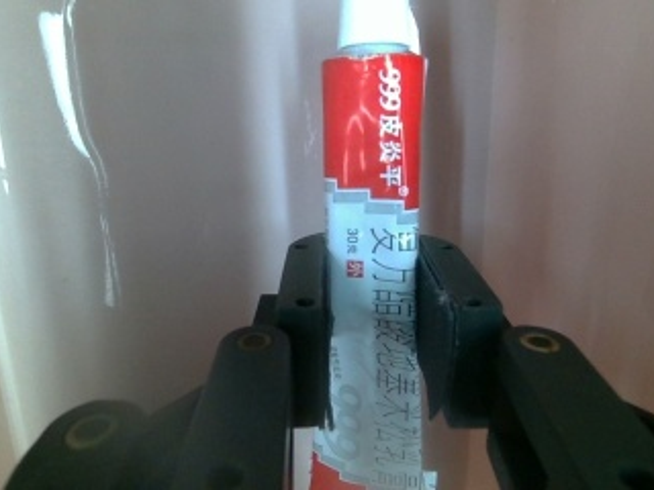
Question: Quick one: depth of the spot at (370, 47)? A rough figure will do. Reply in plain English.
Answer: In this image, the depth of the spot at (370, 47) is roughly 9 cm.

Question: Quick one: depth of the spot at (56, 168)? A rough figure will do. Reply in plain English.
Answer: In this image, the depth of the spot at (56, 168) is roughly 12 cm.

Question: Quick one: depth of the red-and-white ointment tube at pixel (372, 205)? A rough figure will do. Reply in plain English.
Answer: In this image, the depth of the red-and-white ointment tube at pixel (372, 205) is roughly 9 cm.

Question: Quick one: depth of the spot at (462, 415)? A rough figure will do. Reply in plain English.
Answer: In this image, the depth of the spot at (462, 415) is roughly 8 cm.

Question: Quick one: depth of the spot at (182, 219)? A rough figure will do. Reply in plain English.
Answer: In this image, the depth of the spot at (182, 219) is roughly 13 cm.

